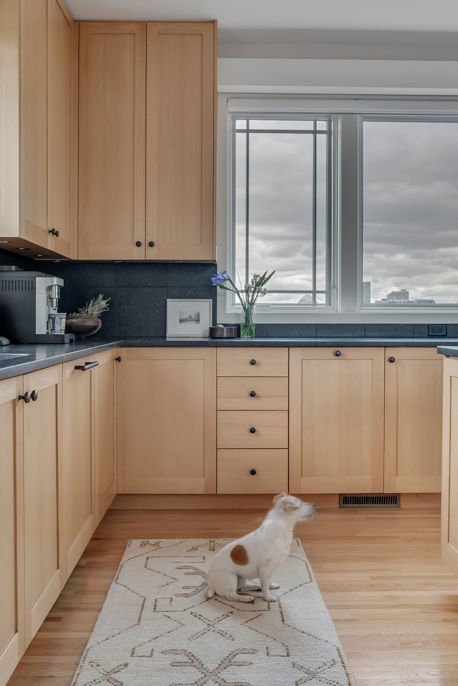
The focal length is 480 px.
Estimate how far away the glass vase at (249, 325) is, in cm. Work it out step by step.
Edge pixels: (252, 306), (252, 338)
Real size: about 19.9 cm
Size in the image = 338 - 306 = 32 px
Distance = focal length * real size / size in the image = 480 * 19.9 / 32 = 298.5 cm
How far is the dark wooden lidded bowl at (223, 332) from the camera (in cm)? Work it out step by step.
Edge pixels: (209, 331), (237, 331)
Real size: about 16.6 cm
Size in the image = 237 - 209 = 28 px
Distance = focal length * real size / size in the image = 480 * 16.6 / 28 = 284.6 cm
